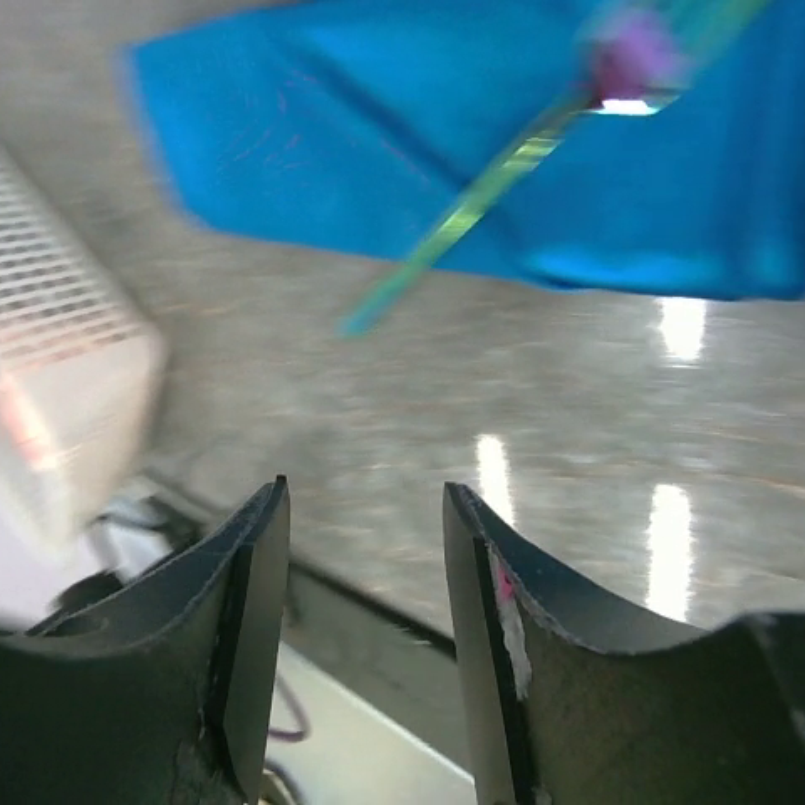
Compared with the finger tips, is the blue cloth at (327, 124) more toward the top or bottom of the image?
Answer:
top
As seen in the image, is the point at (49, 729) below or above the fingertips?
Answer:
below
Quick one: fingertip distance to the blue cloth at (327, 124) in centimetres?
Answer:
approx. 14 cm
